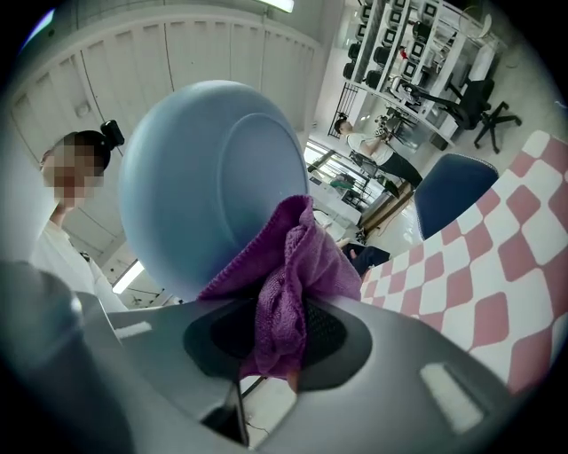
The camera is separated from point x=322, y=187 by 16 feet.
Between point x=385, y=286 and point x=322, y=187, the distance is 16 feet.
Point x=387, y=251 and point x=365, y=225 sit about 5 feet from each other.
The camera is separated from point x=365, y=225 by 10 feet.
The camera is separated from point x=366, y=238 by 10 feet.
